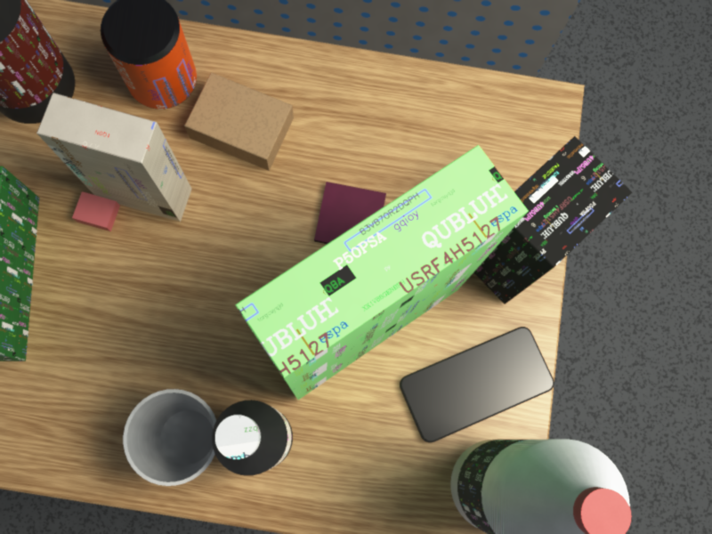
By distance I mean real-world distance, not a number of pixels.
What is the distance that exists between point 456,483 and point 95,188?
0.448 metres

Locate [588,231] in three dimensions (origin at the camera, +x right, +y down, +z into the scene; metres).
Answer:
(0.189, -0.029, 0.646)

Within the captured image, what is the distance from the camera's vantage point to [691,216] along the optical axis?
165.4 centimetres

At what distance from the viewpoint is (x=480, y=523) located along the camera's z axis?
2.191 feet

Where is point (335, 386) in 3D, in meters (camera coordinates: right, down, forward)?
(-0.020, 0.119, 0.790)

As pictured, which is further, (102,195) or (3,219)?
(102,195)

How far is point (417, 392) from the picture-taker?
783mm

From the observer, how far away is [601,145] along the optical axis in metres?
1.680

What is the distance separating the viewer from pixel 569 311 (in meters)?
1.601

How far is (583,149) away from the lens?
2.169ft

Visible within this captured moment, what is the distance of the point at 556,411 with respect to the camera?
1557 millimetres

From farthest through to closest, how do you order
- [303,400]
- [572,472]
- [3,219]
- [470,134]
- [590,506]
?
[470,134]
[303,400]
[3,219]
[572,472]
[590,506]

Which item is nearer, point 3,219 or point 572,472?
point 572,472

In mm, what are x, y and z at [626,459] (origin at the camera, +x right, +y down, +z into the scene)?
(524, 374, 1543)

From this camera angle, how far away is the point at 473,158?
53.7 cm

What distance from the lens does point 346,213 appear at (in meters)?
0.820

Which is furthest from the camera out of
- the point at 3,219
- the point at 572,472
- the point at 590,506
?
the point at 3,219

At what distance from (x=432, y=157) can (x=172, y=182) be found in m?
0.274

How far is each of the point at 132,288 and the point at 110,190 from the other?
0.332 feet

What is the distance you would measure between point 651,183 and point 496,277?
1032 mm

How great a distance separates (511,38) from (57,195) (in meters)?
0.649

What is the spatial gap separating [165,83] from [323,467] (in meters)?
0.408
